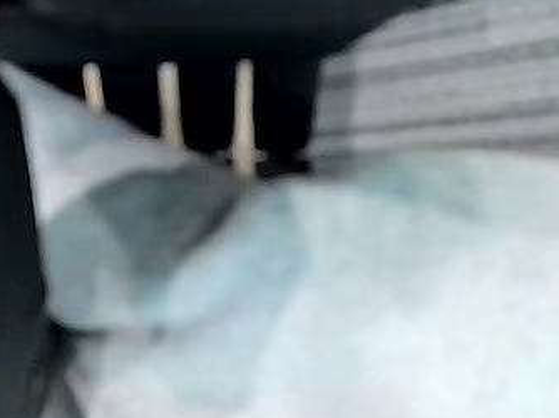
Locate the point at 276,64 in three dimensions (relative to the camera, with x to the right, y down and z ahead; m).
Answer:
(-0.001, -0.028, 0.096)

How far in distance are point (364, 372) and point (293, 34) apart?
0.083 metres

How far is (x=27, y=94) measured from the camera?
0.369ft

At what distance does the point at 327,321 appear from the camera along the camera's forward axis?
0.125 meters

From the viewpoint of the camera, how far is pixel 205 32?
69 mm

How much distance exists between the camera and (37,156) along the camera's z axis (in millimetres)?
120

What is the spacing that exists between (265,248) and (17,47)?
2.77 inches

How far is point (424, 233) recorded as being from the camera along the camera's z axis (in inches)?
5.16

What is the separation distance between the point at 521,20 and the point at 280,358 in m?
0.392

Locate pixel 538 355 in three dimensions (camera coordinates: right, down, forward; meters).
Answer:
(0.056, 0.032, 0.126)

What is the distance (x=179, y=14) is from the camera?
0.198 feet

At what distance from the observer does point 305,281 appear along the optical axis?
126 mm

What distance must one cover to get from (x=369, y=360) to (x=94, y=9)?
9.9 cm

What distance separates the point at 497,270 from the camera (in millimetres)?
130

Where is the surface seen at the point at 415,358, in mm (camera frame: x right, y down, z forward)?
(30, 33, 124)

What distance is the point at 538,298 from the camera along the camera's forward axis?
0.130m
